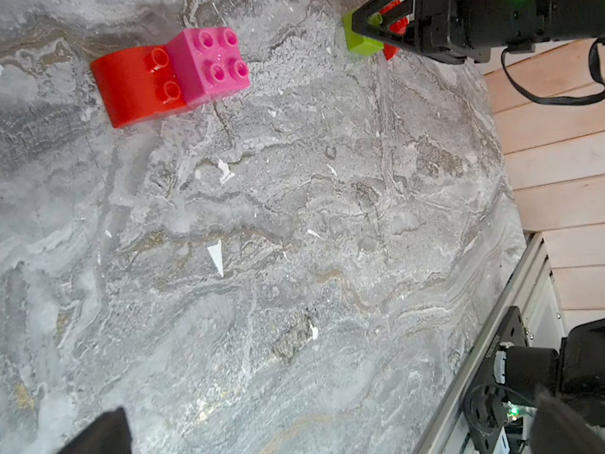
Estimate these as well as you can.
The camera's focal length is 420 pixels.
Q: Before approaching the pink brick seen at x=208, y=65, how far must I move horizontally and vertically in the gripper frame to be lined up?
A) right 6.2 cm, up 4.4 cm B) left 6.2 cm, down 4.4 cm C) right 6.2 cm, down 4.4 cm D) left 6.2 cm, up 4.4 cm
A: D) left 6.2 cm, up 4.4 cm
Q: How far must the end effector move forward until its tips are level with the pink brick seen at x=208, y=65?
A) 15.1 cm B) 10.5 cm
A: A) 15.1 cm
